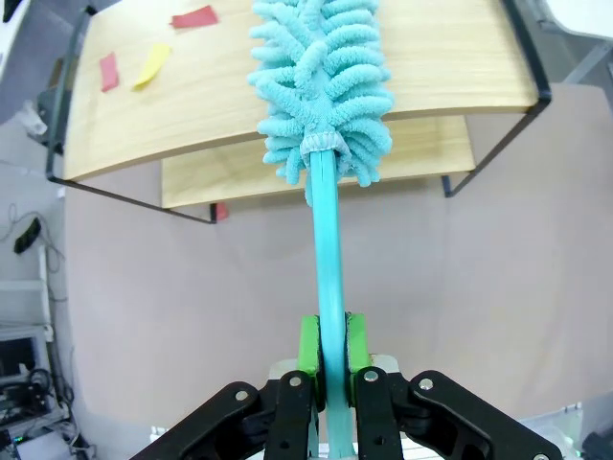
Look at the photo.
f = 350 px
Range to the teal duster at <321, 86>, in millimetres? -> The distance between the lens and the teal duster at <321, 86> is 123 millimetres.
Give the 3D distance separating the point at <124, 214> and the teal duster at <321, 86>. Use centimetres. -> A string stretched from the point at <124, 214> to the teal duster at <321, 86> would measure 63.2 centimetres.
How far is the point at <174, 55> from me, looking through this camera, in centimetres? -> Along the camera's viewing axis, the point at <174, 55> is 24.5 centimetres out.
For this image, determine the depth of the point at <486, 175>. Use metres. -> The point at <486, 175> lies at roughly 0.519 metres from the camera.
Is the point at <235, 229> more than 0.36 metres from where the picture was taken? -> yes
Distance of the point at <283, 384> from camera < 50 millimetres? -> no
